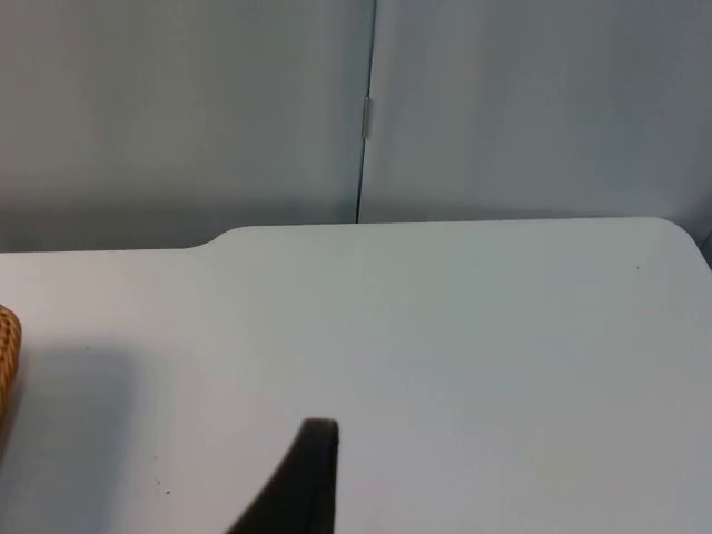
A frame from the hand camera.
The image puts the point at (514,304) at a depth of 62.6 centimetres.
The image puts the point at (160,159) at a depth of 64.7 centimetres.
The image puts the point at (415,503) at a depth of 49.3 centimetres.
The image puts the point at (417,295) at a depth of 62.8 centimetres.
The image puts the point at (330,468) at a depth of 9.8 centimetres.
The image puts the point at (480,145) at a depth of 65.4 centimetres.
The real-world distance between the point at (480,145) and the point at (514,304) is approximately 15.8 centimetres.
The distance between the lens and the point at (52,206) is 68.2 centimetres.
